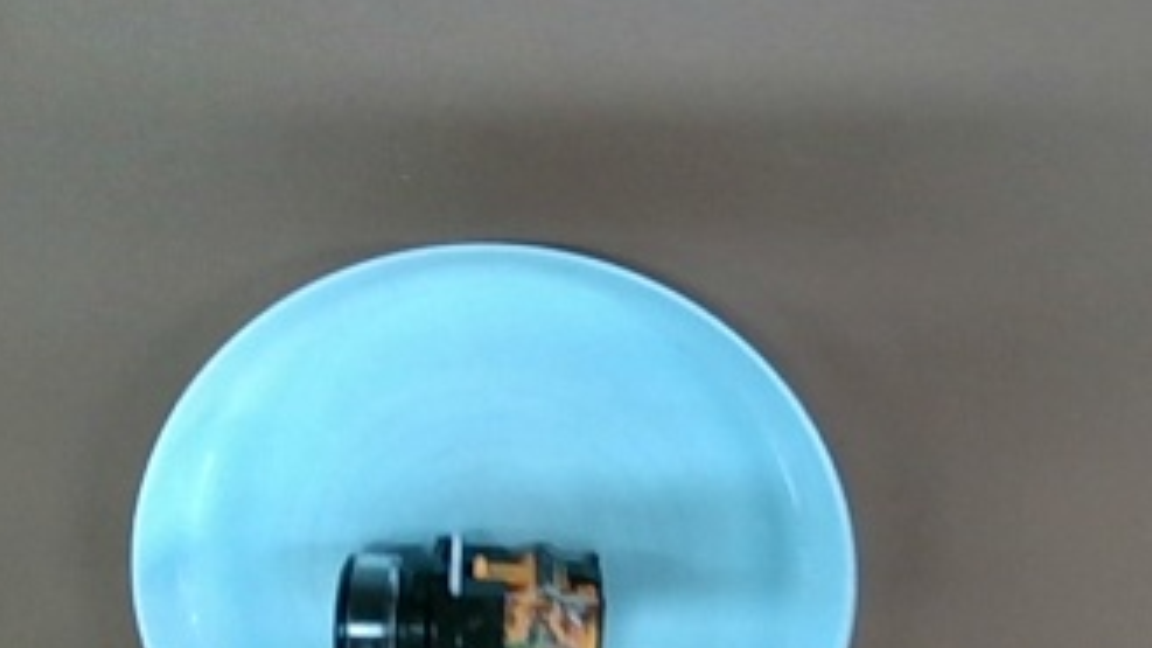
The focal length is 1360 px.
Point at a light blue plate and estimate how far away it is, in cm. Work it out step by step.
Location: (516, 397)
Endpoints: (134, 570), (852, 570)
Span in pixels = 852 − 134 = 718 px
Real span ≈ 18.3 cm
Depth = focal length × real span / span in pixels = 1360 × 18.3 / 718 = 34.7 cm
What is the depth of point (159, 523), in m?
0.341
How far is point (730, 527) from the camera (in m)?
0.360
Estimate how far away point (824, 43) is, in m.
0.321
